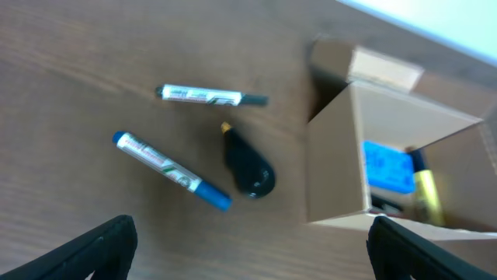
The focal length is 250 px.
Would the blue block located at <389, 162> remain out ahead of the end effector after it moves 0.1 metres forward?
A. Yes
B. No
A

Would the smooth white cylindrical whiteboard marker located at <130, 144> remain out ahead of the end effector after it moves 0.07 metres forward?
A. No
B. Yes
B

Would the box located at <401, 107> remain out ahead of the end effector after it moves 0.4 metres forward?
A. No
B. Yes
A

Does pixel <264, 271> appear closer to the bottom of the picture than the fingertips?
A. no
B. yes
B

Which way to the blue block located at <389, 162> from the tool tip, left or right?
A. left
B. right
B

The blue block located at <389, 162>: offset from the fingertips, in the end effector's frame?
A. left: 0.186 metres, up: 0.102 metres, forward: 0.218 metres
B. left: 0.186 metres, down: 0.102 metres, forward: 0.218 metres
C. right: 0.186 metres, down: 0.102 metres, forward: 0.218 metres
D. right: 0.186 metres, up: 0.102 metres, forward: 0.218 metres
C

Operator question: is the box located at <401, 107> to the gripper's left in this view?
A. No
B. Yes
A

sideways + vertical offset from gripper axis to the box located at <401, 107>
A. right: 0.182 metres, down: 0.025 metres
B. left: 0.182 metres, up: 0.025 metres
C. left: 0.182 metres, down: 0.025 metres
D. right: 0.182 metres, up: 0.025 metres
A

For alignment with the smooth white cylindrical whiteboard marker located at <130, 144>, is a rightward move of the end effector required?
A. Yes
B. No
B

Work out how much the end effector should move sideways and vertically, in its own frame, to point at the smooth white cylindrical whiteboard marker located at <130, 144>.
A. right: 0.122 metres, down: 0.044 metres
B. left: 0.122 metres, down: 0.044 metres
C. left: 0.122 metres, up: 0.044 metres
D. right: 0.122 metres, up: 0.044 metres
B

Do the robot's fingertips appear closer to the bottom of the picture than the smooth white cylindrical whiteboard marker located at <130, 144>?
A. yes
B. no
A

